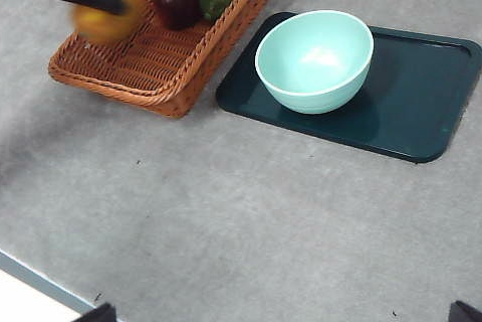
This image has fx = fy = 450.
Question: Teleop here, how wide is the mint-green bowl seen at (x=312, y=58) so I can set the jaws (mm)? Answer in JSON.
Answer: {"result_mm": 120}

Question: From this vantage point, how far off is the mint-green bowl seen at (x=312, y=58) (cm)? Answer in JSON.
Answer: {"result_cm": 50.4}

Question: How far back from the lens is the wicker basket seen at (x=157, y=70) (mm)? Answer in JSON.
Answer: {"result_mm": 565}

